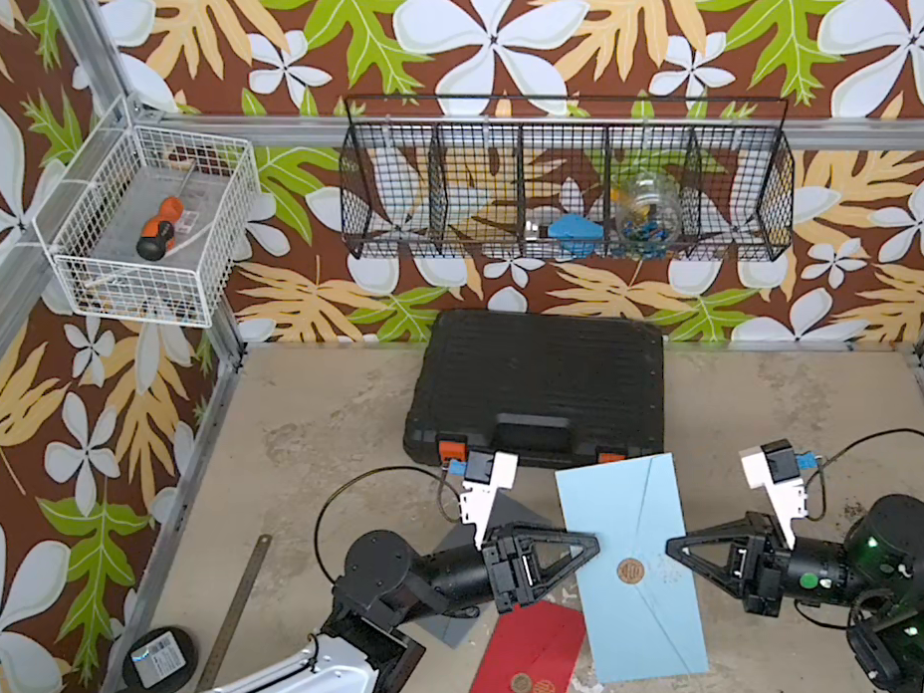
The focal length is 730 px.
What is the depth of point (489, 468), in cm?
67.0
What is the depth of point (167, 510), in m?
1.086
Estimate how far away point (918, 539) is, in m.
0.583
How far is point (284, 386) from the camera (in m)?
1.186
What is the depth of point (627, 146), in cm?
94.9
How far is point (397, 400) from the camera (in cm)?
116.6
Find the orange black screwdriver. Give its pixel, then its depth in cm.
(155, 233), 81.1 cm
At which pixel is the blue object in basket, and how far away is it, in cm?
(578, 233), 96.1 cm
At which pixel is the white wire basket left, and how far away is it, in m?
(210, 175), 0.963 m
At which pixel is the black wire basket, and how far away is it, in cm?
(559, 176), 99.3 cm
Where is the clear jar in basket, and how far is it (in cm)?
(649, 227), 97.5 cm
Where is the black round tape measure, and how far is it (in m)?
(159, 662), 0.875 m
